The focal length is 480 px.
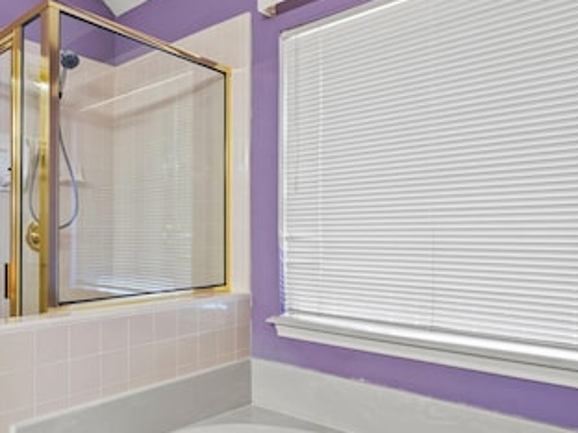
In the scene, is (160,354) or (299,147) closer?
(160,354)

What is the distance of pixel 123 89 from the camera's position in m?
1.85

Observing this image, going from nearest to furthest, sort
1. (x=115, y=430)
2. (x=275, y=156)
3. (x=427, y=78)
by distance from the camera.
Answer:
(x=115, y=430) → (x=427, y=78) → (x=275, y=156)

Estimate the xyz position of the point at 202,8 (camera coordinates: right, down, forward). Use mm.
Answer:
(-416, -944, 2233)

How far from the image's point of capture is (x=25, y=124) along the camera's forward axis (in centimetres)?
151

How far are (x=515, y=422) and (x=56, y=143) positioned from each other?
1.61 metres

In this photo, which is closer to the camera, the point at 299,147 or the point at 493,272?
the point at 493,272

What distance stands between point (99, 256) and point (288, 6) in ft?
3.88

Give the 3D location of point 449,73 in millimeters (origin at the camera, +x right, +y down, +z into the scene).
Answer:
(462, -425, 1575)

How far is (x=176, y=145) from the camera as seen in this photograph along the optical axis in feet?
6.67

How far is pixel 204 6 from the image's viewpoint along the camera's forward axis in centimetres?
222

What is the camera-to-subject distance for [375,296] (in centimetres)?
169

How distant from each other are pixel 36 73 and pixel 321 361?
141 cm

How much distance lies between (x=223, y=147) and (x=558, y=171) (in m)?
1.20

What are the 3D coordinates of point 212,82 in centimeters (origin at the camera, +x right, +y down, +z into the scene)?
(-35, -57, 206)

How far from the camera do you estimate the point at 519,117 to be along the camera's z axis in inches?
57.2

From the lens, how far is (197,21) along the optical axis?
225cm

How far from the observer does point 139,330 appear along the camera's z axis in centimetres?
148

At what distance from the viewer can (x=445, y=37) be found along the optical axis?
1.59m

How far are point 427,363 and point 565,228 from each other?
0.55 metres

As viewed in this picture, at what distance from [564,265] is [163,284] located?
1.28 meters

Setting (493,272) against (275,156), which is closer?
(493,272)

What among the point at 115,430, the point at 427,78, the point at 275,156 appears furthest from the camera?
the point at 275,156
